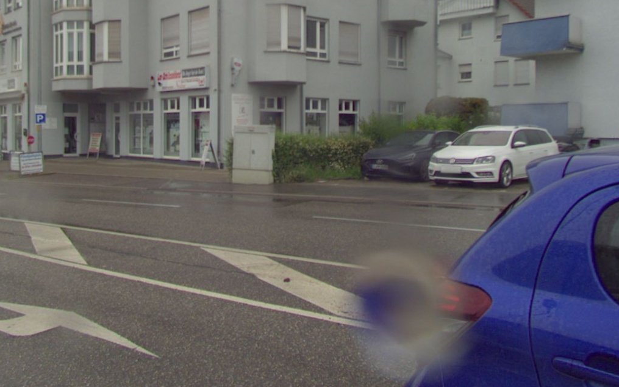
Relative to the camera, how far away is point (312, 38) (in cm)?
2670

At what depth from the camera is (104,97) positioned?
91.5ft

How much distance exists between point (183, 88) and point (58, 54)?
7387 millimetres

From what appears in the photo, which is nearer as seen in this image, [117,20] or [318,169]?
[318,169]

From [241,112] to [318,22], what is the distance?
5.68 meters

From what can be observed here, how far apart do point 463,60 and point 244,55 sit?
2298 cm

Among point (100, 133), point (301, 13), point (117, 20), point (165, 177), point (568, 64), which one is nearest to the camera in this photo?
point (165, 177)

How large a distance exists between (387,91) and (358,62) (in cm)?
224

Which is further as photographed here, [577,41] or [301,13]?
[301,13]

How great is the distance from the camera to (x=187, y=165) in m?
23.3

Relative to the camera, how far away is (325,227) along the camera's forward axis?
9.41 meters

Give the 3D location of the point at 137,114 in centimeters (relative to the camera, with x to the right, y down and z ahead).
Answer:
(-757, -336, 2600)

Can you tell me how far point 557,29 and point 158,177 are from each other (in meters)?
13.4

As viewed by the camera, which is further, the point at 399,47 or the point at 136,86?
the point at 399,47

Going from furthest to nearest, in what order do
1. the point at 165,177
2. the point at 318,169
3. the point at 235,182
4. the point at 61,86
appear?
the point at 61,86 → the point at 165,177 → the point at 318,169 → the point at 235,182

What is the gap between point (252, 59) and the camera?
22.0 meters

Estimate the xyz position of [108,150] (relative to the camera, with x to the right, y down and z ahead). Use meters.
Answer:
(-9.52, -1.92, 27.87)

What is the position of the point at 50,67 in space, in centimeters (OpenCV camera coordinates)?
(-1216, -570, 2695)

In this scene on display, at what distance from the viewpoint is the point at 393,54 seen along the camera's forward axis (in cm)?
3256

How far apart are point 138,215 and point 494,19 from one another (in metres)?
34.1

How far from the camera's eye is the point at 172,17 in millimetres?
23471

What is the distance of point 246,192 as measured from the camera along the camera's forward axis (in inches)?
648

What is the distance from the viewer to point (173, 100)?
23998 mm
